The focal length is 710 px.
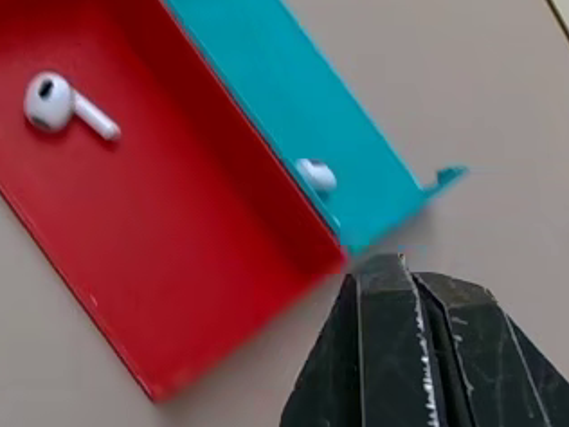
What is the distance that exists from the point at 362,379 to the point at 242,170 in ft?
0.653

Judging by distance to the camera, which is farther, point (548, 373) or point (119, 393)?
point (119, 393)

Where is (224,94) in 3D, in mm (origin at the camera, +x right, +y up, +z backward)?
(-20, 40, -249)

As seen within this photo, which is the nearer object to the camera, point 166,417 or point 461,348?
point 461,348

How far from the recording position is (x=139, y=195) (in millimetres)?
254

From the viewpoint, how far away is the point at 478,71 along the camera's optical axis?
35.8 centimetres

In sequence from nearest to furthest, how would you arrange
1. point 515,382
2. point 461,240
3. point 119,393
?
point 515,382
point 119,393
point 461,240

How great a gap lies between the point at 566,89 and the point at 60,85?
26.8cm

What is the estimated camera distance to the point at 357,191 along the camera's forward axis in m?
0.288

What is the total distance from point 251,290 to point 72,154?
7.6cm

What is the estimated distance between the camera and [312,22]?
0.324 metres

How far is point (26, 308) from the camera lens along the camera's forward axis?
227 mm

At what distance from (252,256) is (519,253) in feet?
0.425

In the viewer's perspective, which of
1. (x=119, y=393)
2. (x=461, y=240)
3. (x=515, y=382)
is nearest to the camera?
(x=515, y=382)

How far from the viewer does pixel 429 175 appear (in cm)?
31.2

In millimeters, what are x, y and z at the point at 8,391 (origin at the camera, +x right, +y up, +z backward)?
(-80, -52, -215)

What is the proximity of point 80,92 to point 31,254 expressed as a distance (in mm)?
62

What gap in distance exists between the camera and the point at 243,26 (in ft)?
0.990

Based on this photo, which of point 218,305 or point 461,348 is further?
point 218,305

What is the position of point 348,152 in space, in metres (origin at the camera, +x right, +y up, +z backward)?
(0.027, 0.025, -0.295)

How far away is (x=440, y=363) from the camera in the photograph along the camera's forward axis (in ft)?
0.228

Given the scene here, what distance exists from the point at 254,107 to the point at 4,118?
9.0cm

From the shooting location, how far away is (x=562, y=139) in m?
0.363
